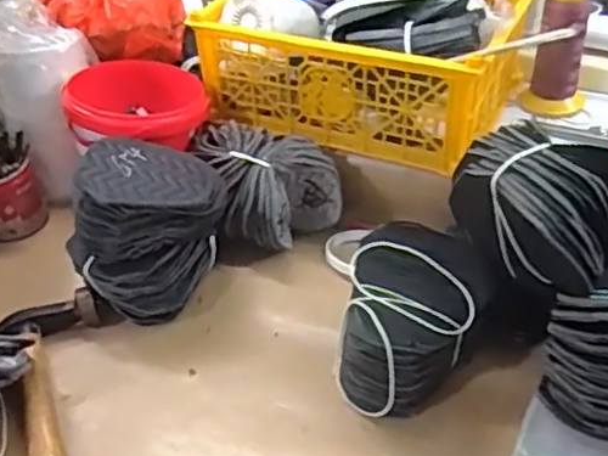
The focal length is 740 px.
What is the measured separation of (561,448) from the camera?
1.541 ft

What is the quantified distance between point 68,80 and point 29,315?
237 mm

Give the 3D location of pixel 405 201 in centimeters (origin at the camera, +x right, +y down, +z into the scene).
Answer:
(9.6, -2.5, 70.3)

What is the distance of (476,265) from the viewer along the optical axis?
1.730ft

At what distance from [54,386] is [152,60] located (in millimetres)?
350

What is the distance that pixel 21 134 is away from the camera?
71.1cm

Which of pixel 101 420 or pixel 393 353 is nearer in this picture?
pixel 393 353

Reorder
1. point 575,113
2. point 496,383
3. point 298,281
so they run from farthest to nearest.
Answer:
1. point 575,113
2. point 298,281
3. point 496,383

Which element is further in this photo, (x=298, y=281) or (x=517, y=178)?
(x=298, y=281)

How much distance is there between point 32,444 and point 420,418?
28.3cm

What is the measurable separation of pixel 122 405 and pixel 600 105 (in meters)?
0.522

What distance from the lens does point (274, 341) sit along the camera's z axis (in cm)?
61.7

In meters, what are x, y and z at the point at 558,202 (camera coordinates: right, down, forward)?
(0.159, -0.016, 0.464)

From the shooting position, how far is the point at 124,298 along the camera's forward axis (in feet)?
1.964

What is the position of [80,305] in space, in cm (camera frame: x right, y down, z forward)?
(-18.9, 6.6, 61.8)

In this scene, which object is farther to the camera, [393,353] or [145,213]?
[145,213]

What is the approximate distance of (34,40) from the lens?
723 mm

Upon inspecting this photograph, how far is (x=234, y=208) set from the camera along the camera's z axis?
65.8cm

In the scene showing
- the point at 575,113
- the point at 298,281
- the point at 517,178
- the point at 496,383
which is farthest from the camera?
the point at 575,113

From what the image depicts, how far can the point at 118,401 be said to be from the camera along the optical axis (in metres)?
0.575

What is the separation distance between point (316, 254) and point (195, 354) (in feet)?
0.494

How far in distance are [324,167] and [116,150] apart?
0.582ft

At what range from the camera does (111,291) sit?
602 mm
